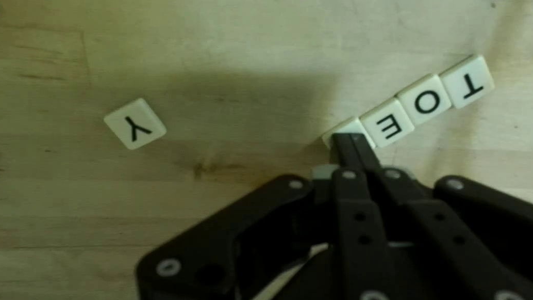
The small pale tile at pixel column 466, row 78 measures 1.9 centimeters across.
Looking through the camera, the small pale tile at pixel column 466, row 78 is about 16.0 centimeters away.
